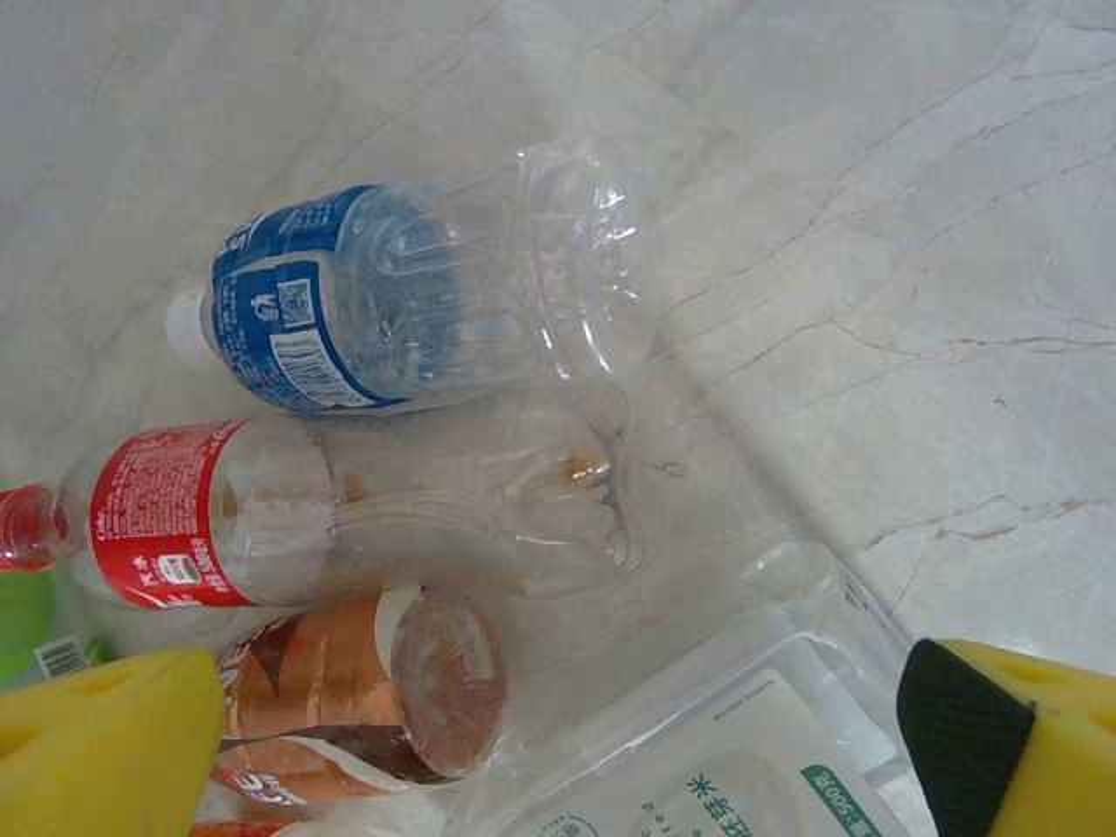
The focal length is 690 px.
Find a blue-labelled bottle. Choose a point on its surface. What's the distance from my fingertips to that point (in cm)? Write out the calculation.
Where the fingertips would meet: pixel (560, 679), depth ≈ 9.3 cm
Blue-labelled bottle: pixel (450, 288), depth ≈ 16.5 cm
Forward = object depth − fingertip depth = 16.5 − 9.3 = 7.2 cm
Right of the fingertips ≈ -2.5 cm
Down from the fingertips ≈ -6.7 cm
Straight-line distance = √(forward² + right² + down²) = √(7.2² + (-2.5)² + (-6.7)²) = 10.1 cm
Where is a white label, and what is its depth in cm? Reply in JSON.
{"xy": [750, 768], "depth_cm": 16.7}
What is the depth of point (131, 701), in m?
0.075
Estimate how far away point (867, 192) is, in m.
0.199
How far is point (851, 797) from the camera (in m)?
0.161
